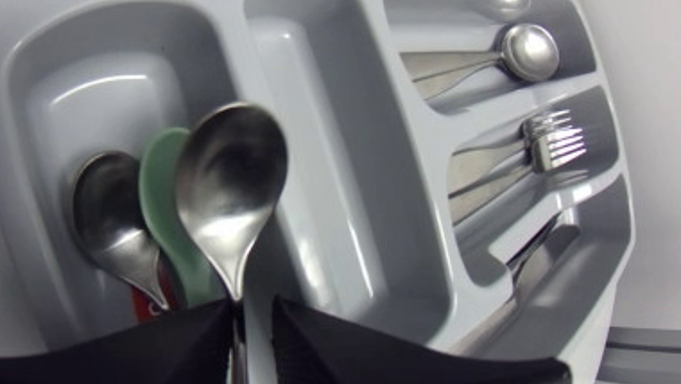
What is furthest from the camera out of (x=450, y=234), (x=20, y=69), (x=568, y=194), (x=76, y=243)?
(x=568, y=194)

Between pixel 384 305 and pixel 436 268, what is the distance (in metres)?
0.026

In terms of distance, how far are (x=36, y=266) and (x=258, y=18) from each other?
0.102m

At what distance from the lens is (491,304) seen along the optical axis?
0.476 feet

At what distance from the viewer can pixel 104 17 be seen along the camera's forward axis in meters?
0.088

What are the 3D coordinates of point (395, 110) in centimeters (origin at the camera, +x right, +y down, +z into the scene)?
(1.8, -2.6, 12.9)

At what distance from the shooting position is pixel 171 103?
122mm

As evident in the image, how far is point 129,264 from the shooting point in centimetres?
10.5

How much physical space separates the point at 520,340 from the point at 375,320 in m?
0.116

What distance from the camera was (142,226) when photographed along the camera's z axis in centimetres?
10.6

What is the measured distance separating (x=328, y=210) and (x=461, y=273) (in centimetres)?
5.2

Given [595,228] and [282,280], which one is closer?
[282,280]

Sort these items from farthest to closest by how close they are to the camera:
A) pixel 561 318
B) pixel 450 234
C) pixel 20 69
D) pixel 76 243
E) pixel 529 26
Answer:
1. pixel 529 26
2. pixel 561 318
3. pixel 450 234
4. pixel 76 243
5. pixel 20 69

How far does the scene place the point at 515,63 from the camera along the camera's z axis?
252 millimetres

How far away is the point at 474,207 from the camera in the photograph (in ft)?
0.703

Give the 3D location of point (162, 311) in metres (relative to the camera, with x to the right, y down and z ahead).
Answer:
(-0.052, 0.036, 0.110)

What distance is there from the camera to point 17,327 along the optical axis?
0.295ft

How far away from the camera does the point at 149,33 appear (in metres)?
0.103

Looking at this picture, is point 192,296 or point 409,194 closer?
point 192,296

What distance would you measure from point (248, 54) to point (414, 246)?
8.2 cm

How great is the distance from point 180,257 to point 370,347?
0.064m

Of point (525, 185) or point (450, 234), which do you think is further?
point (525, 185)

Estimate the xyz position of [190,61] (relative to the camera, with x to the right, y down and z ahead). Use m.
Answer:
(-0.043, -0.039, 0.110)
